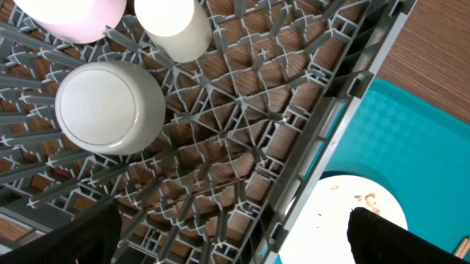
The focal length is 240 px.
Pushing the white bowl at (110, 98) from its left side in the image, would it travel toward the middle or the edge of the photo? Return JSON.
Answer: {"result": "the middle"}
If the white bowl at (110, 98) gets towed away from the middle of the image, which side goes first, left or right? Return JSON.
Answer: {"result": "left"}
